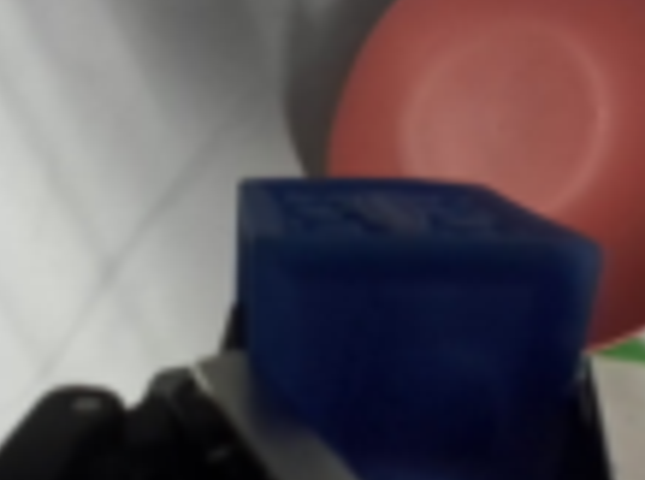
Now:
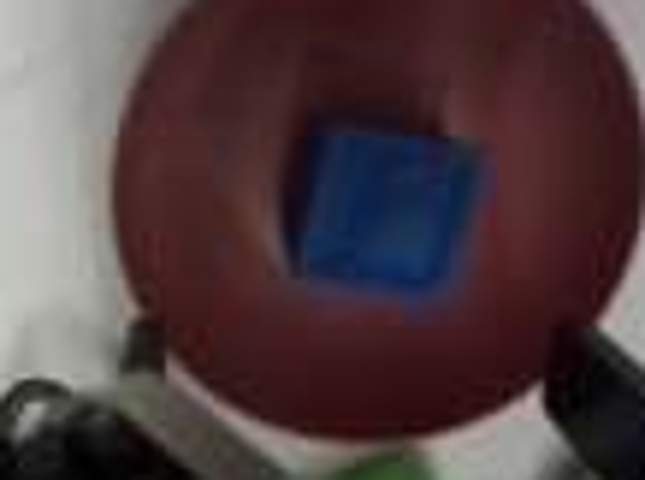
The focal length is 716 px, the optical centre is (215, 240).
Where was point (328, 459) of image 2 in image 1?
hidden
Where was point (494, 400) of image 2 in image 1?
out of view
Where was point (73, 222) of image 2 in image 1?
hidden
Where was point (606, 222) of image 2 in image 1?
out of view
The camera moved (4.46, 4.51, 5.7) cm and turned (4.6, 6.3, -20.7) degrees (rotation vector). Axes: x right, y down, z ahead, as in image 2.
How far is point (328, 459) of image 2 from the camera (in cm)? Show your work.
Match in image 1: hidden, so can't triangulate
Depth ≈ 32.0 cm
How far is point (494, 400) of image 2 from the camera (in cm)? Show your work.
Match in image 1: out of view, so can't triangulate
Depth ≈ 25.4 cm
